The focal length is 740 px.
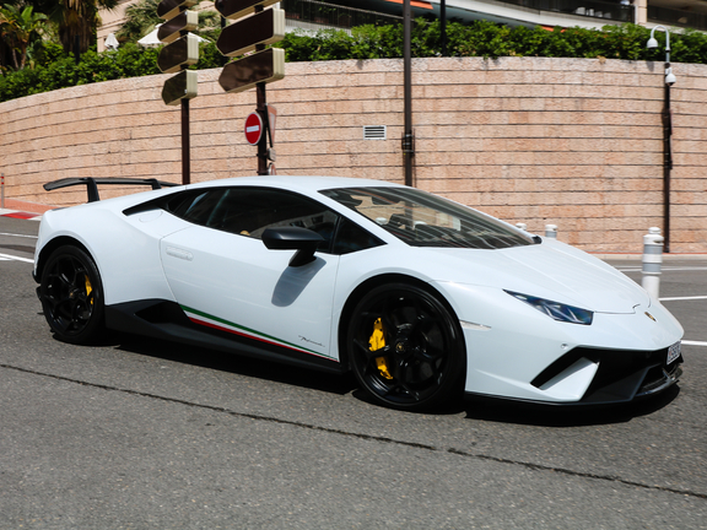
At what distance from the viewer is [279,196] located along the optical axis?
4.37m

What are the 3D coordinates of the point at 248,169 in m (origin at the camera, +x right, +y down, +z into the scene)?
(-2.61, -2.37, 18.46)

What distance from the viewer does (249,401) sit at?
385cm

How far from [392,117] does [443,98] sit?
1.29 m

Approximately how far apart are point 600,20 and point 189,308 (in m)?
34.7

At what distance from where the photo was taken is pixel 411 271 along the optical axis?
363cm

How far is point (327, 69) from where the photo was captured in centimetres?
1787

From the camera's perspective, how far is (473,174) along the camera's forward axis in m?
17.4

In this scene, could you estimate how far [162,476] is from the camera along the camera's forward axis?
9.35ft

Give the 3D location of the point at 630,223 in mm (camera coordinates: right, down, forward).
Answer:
(6567, -976, 17461)

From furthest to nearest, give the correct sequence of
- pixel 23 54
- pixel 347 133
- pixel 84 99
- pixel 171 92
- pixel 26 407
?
pixel 23 54
pixel 84 99
pixel 347 133
pixel 171 92
pixel 26 407

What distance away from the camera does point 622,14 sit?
34.7 m

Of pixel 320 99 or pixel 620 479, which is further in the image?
pixel 320 99

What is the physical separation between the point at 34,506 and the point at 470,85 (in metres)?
16.2

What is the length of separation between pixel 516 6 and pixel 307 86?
19584mm

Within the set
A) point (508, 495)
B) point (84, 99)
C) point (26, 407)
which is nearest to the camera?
point (508, 495)

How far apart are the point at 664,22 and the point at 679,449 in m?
36.9

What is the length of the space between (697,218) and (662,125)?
243 centimetres

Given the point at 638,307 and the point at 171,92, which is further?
the point at 171,92

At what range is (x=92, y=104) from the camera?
20.9 meters

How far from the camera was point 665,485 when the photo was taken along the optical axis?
2793 millimetres

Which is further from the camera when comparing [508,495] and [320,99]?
[320,99]

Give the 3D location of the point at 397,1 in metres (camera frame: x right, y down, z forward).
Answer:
(1.92, -11.59, 32.54)
